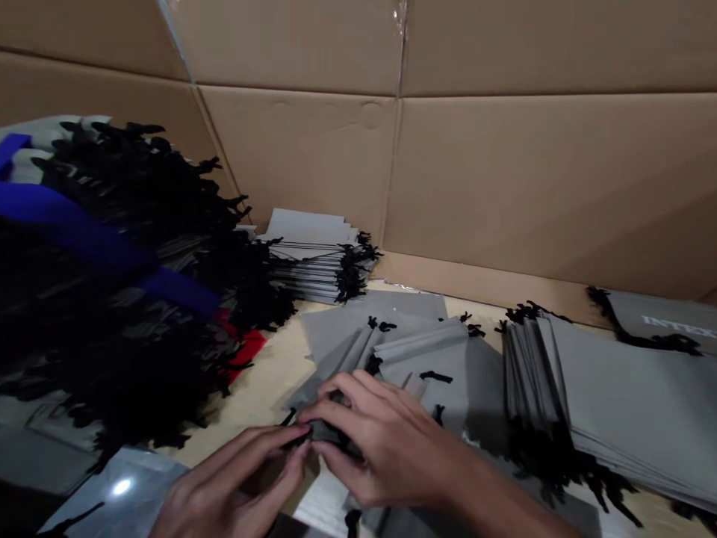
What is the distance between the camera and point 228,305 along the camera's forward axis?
1.070 feet

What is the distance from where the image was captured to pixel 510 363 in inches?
12.39

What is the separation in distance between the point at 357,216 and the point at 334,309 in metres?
0.328

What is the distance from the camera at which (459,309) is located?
46.5cm

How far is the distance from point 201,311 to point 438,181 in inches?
22.05

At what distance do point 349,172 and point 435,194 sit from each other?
213mm

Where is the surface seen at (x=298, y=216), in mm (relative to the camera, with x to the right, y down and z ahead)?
(-145, -172, 578)

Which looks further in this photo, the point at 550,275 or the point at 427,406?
the point at 550,275

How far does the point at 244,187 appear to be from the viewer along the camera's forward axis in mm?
547

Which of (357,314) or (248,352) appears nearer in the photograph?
(248,352)

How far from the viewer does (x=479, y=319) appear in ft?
1.445

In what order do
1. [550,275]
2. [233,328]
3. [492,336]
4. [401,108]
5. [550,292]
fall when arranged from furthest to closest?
1. [550,275]
2. [550,292]
3. [401,108]
4. [492,336]
5. [233,328]

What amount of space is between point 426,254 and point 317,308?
35.9 centimetres

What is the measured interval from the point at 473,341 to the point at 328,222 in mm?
455

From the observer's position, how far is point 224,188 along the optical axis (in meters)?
0.519

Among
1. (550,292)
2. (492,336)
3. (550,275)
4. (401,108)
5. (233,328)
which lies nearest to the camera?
(233,328)

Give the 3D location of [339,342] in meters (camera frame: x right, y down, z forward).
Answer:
(-0.030, 0.158, 0.383)

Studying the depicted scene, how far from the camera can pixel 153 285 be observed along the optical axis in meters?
0.234

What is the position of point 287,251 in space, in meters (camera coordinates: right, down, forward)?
(-0.132, -0.043, 0.444)

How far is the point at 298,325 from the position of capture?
16.86 inches

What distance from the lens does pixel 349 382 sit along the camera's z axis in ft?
0.797

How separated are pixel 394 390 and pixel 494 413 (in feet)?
0.477

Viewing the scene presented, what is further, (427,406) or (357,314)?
(357,314)
